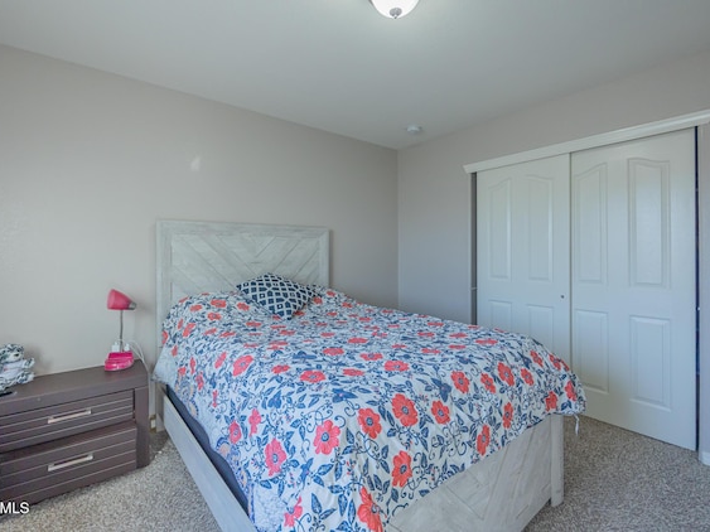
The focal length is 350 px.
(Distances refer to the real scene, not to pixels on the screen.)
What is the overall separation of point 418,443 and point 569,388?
1047 mm

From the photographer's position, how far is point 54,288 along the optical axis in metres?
2.15

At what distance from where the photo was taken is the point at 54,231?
84.5 inches

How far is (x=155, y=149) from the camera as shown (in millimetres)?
2519

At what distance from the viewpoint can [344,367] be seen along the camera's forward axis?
1.39 metres

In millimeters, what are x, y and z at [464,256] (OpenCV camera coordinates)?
(1067, -92, 3489)

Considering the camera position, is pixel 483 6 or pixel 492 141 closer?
pixel 483 6

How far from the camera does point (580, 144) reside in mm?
2707

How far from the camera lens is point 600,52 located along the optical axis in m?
2.17

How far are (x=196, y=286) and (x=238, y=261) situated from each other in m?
0.38

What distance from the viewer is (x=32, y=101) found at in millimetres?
2089

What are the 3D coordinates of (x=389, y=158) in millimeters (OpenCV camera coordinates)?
(383, -1224, 4042)

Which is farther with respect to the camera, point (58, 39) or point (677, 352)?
point (677, 352)

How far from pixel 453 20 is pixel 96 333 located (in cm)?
283

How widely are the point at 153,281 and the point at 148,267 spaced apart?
10 centimetres

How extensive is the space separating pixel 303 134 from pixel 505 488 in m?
3.04

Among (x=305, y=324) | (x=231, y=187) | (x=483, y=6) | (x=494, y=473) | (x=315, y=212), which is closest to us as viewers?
(x=494, y=473)

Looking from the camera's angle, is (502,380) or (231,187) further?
(231,187)

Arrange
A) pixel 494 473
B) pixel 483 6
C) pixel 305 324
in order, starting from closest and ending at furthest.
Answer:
pixel 494 473 < pixel 483 6 < pixel 305 324

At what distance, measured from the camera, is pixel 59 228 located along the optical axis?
216 centimetres

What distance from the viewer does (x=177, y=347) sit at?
87.2 inches

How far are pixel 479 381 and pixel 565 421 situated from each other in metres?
1.90

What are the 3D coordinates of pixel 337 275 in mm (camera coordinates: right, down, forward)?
(-180, 96, 3565)
